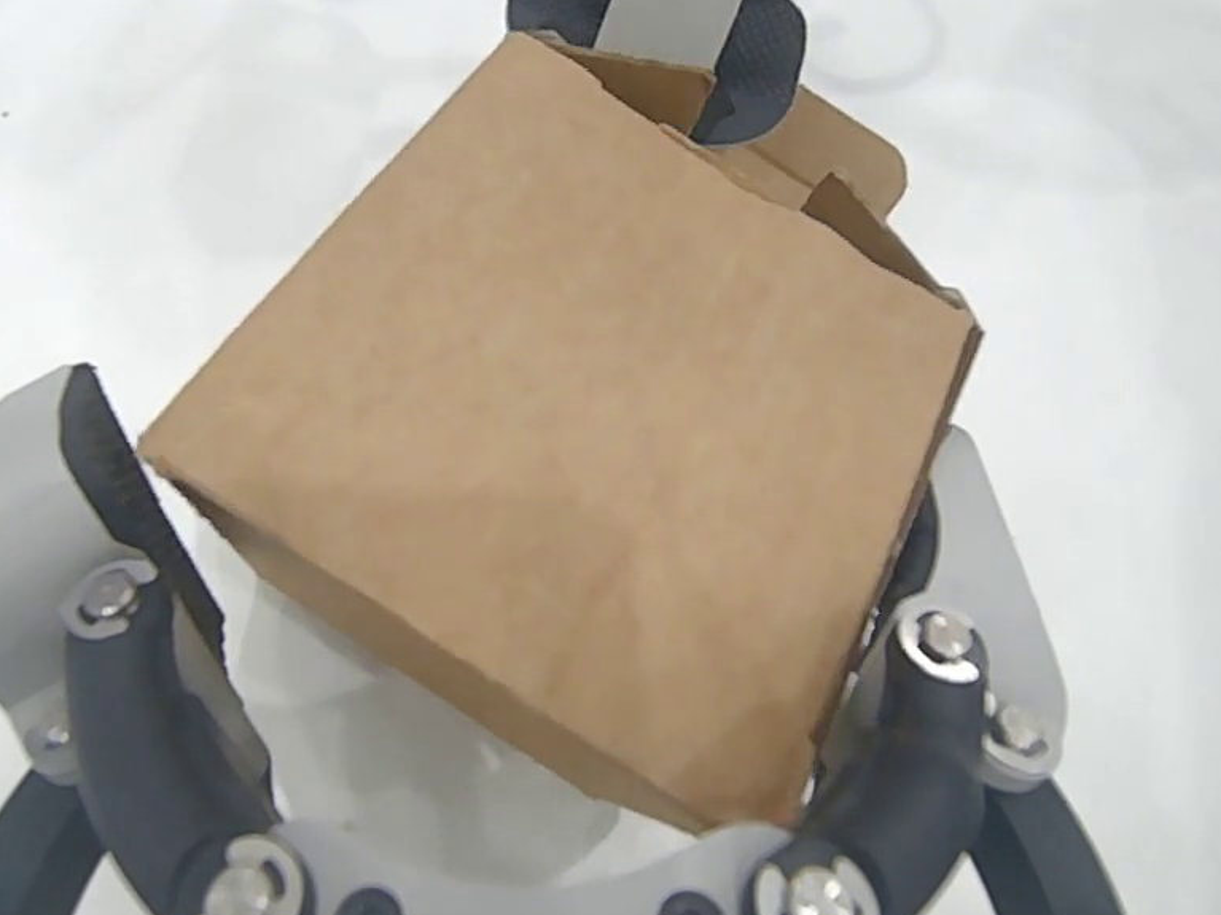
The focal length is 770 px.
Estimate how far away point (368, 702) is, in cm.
14.7
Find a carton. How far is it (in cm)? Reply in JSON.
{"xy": [553, 475], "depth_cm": 8.6}
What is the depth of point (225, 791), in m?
0.07
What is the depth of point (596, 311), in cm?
9.7
